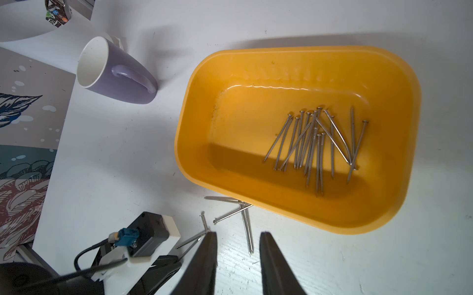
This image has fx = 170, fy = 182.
Ignoring sideways offset, the nail at 289,115 is ahead of the fingertips along the gripper's axis by 163 mm.
For the fingers to line up with the nail at 289,115, the hand should shift 71 mm to the right.
The end effector reaches the lilac mug with its fingertips after moving 192 mm to the left, 65 mm up and 206 mm forward.
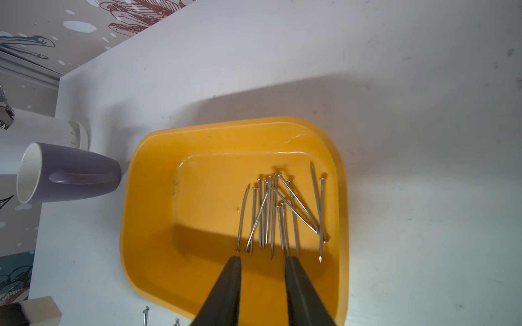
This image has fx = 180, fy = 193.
Ignoring sideways offset, the purple mug is ahead of the fingertips along the gripper's axis by 153 mm.
For the fingers to line up with the nail at 245,196, the hand should shift 21 mm to the left.
